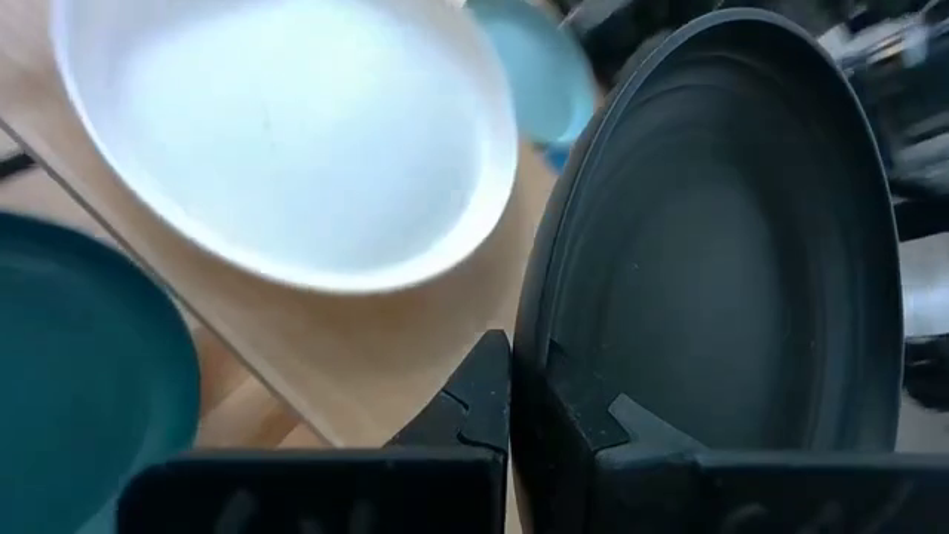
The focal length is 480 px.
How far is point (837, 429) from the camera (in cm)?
17.2
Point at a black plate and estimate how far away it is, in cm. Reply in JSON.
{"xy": [709, 297], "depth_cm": 14.7}
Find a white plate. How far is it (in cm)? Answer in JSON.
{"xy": [298, 120], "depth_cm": 20.1}
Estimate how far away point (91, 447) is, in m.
0.256
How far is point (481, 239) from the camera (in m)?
0.224
